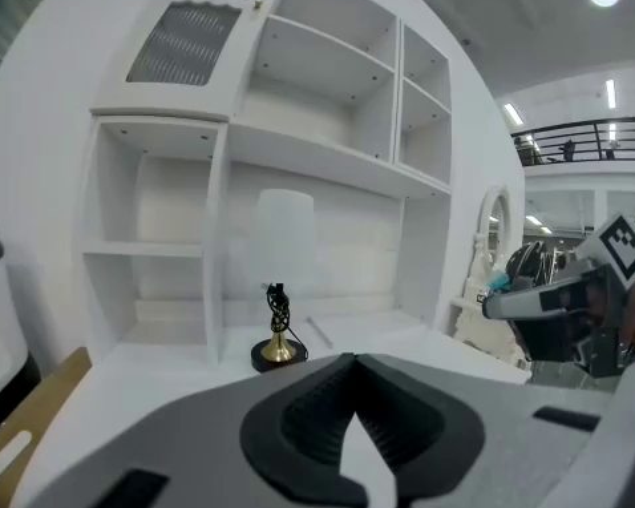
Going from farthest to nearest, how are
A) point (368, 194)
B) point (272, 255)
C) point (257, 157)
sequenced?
1. point (368, 194)
2. point (257, 157)
3. point (272, 255)

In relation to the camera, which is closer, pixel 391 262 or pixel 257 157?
pixel 257 157

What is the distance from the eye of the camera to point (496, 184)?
3.594ft

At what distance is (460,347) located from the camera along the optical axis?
1.610 feet

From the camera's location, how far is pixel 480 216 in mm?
1038

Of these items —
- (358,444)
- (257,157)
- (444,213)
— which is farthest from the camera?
(444,213)

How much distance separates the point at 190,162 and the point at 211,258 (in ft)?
1.147

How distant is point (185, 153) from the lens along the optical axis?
1.503ft

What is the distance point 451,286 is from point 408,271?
469 mm

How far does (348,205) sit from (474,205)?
2.981 feet

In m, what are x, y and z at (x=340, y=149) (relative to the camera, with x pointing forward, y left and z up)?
(0.430, -0.047, 0.240)

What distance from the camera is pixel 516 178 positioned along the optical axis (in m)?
1.278

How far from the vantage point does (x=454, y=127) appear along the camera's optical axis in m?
0.569

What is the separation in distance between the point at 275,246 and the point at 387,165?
13.87 inches

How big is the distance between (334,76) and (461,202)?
36.08 inches

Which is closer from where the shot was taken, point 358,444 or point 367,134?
point 358,444

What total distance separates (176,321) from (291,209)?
0.510 metres

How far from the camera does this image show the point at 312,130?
0.636 metres

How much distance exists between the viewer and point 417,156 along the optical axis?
0.716m

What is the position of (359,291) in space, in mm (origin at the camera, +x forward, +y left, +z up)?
(787, -167, -154)

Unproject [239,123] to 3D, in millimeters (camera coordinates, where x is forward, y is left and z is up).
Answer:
(353, 159, 253)

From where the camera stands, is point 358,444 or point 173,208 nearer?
point 358,444

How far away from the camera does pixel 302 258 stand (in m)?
0.392
